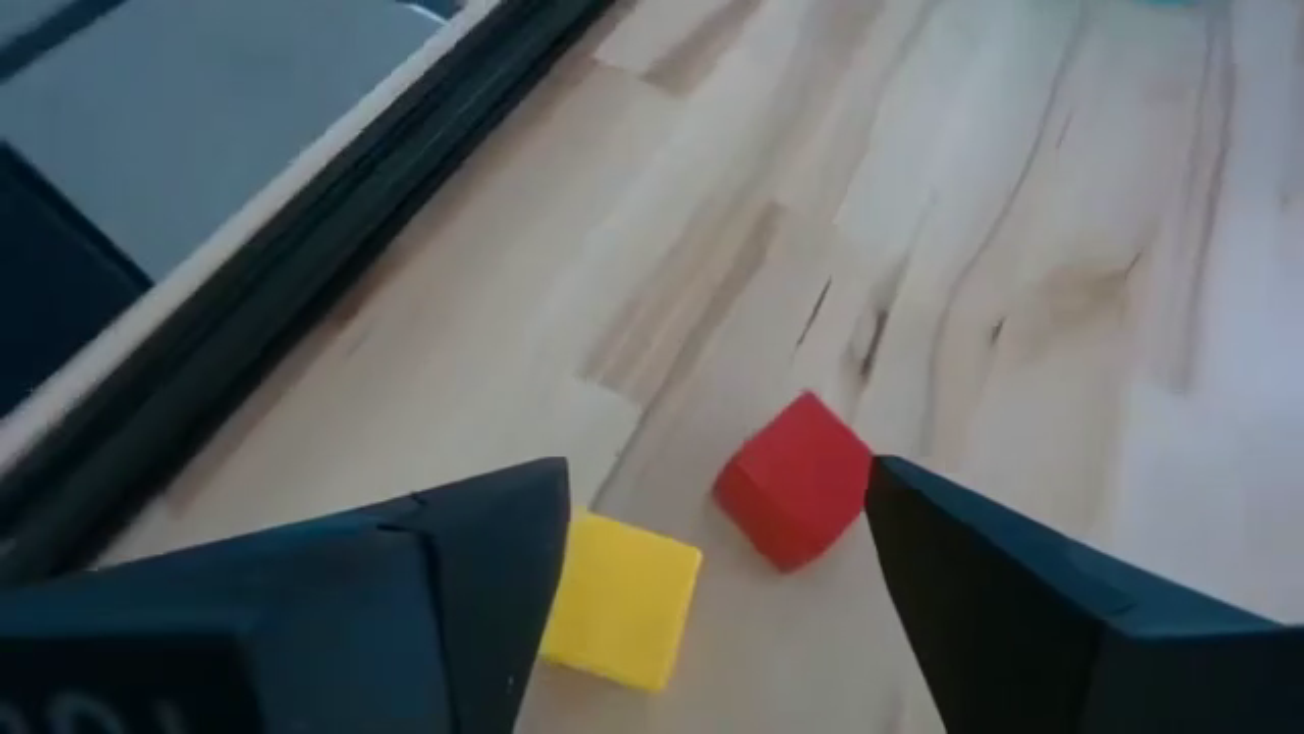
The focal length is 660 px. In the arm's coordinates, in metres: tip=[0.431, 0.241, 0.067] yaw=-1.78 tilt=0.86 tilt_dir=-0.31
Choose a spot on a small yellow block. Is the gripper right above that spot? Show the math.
Small yellow block: at (618, 600)
Spot straight below the gripper: (690, 538)
Offset right in the picture ≈ -0.015 m
Offset up in the picture ≈ -0.013 m
Picture right, in the arm's axes = (cos(yaw), sin(yaw)) = (cos(-1.78), sin(-1.78)) = (-0.208, -0.978)
Picture up, in the arm's axes = (-sin(yaw), cos(yaw)) = (0.978, -0.208)
Move = offset right × picture right + offset up × picture up = -0.015 × (-0.208, -0.978) + (-0.013) × (0.978, -0.208) = (-0.010, 0.017) m
Goal = tip + move = (0.431, 0.241) + (-0.010, 0.017) = (0.421, 0.258) m
Distance to move = √((-0.010)² + 0.017²) = 0.01972 m
Lined up (within 0.02 m)? 0.01972 < 0.02, so yes
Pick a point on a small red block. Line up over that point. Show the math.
Small red block: at (793, 480)
Spot straight below the gripper: (690, 538)
Offset right in the picture ≈ 0.026 m
Offset up in the picture ≈ 0.017 m
Picture right, in the arm's axes = (cos(yaw), sin(yaw)) = (cos(-1.78), sin(-1.78)) = (-0.208, -0.978)
Picture up, in the arm's axes = (-sin(yaw), cos(yaw)) = (0.978, -0.208)
Move = offset right × picture right + offset up × picture up = 0.026 × (-0.208, -0.978) + 0.017 × (0.978, -0.208) = (0.011, -0.029) m
Goal = tip + move = (0.431, 0.241) + (0.011, -0.029) = (0.442, 0.212) m
Distance to move = √(0.011² + (-0.029)²) = 0.031 m
Lined up before the move (within 0.02 m)? 0.031 ≥ 0.02, so no
